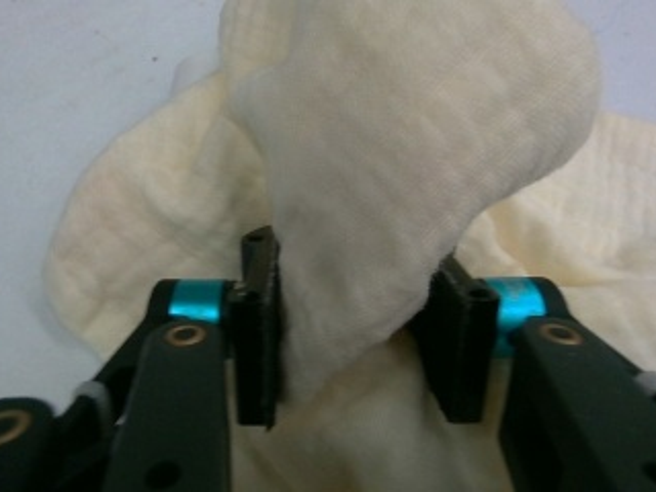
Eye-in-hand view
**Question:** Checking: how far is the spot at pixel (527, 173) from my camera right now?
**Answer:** 79 millimeters

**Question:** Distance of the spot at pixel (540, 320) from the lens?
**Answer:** 73 millimeters

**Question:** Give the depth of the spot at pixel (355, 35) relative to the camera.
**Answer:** 78 millimeters

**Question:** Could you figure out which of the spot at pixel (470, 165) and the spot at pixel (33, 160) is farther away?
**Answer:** The spot at pixel (33, 160)

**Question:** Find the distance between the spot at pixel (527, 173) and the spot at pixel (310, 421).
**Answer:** 60 millimeters

